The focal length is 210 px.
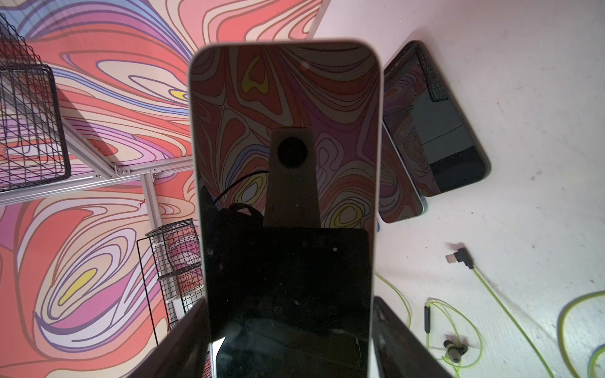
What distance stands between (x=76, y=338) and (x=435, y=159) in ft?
2.78

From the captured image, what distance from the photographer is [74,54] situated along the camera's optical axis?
1.050 feet

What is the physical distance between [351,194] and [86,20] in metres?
0.42

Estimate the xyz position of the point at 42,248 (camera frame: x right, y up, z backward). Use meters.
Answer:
(-0.634, -0.142, -0.535)

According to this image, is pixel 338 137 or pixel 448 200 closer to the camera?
pixel 338 137

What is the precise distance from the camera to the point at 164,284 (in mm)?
584

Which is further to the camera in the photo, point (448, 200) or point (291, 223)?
point (448, 200)

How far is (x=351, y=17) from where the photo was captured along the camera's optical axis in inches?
11.60

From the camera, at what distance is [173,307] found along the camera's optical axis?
57.5 cm

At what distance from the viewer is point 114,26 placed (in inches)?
12.00

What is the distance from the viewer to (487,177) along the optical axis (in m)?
0.20

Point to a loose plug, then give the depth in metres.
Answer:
[458, 257], 0.231 metres

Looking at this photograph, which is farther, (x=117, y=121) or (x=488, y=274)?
(x=117, y=121)

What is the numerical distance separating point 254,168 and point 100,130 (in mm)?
580

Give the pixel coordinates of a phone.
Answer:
(284, 164)

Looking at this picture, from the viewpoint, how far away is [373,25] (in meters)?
0.27

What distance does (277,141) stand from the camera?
88mm

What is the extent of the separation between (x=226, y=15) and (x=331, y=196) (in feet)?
1.25

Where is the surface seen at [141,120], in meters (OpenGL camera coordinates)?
(-0.348, 0.149, -0.491)
